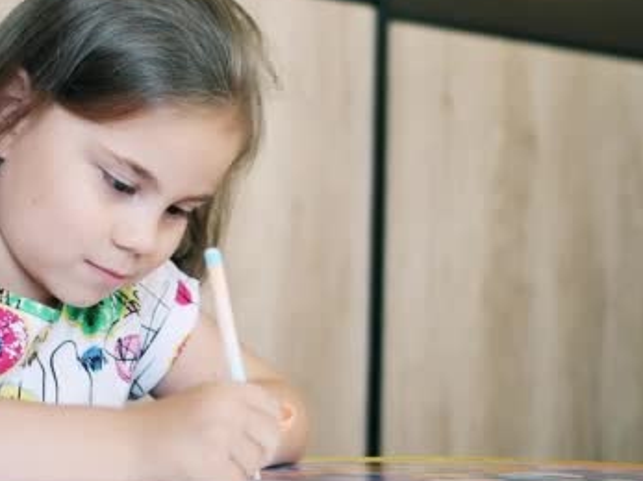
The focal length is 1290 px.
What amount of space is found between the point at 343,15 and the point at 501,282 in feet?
2.07

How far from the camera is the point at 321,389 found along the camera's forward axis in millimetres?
2346

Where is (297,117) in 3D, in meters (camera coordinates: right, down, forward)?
(-0.04, -0.22, 2.32)

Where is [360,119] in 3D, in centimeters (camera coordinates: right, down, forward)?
(7, -23, 241)

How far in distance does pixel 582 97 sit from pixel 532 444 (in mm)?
723

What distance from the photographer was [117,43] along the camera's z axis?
0.97m

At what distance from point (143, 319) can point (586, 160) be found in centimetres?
171

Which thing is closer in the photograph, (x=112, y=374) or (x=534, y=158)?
(x=112, y=374)

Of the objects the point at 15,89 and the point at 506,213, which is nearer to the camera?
the point at 15,89

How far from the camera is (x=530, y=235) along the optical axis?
264cm

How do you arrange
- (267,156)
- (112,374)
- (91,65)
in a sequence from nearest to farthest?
(91,65)
(112,374)
(267,156)

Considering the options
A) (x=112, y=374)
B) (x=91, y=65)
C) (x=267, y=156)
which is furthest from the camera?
(x=267, y=156)

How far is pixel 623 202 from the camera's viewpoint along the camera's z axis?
109 inches

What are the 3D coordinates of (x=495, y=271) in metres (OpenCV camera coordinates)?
(0.34, 0.06, 2.59)

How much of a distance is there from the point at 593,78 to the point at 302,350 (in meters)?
0.90

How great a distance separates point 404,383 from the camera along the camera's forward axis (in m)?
2.48

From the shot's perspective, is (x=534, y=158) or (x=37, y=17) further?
(x=534, y=158)

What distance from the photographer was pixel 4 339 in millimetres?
1053

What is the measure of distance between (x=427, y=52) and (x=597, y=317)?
686 millimetres

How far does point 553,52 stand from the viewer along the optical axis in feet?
8.75

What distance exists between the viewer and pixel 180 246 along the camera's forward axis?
1232 millimetres

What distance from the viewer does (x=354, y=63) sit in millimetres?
2392

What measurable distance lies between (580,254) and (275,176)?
76 centimetres
